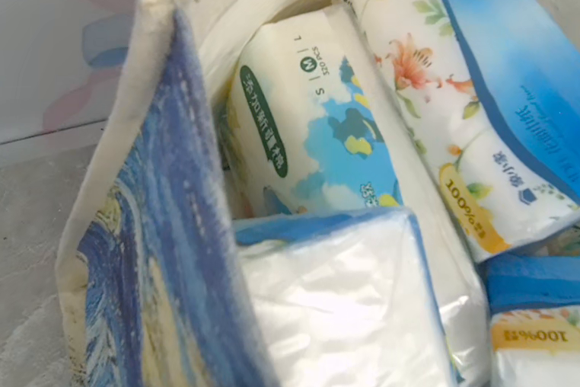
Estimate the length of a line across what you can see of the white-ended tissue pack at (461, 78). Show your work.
Actual size ≈ 6.9 cm
Edge pixels: (401, 111), (559, 27)
Apparent size = √((559 − 401)² + (111 − 27)²) = 179 px
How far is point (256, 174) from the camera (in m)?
0.201
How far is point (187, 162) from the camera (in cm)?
10.6
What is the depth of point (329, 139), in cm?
18.5
